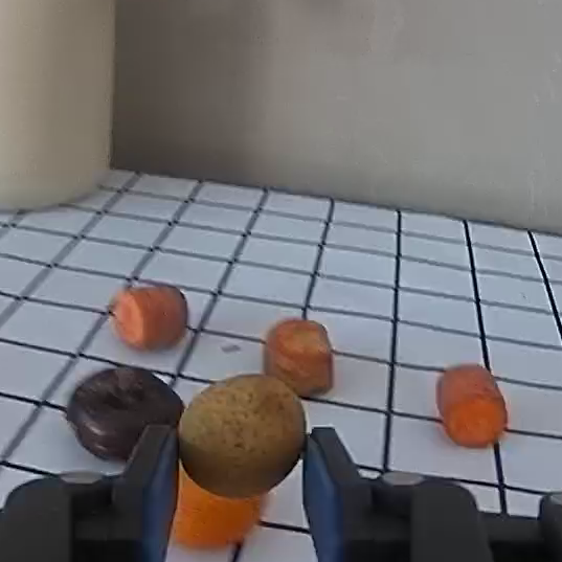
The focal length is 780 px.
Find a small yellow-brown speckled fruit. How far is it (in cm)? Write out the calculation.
Location: (245, 426)
Edges: (241, 376), (241, 498)
Size in pixels = 498 - 376 = 122 px
Real size ≈ 2.3 cm
Depth = focal length * real size / size in pixels = 780 * 2.3 / 122 = 14.7 cm
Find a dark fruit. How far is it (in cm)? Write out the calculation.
Location: (116, 402)
Edges: (76, 439), (161, 379)
Size in pixels = sqrt((161 - 76)^2 + (439 - 379)^2) = 104 px
Real size ≈ 3.9 cm
Depth = focal length * real size / size in pixels = 780 * 3.9 / 104 = 29.2 cm
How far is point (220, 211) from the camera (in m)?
0.517
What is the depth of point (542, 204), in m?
0.553
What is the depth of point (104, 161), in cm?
52.3
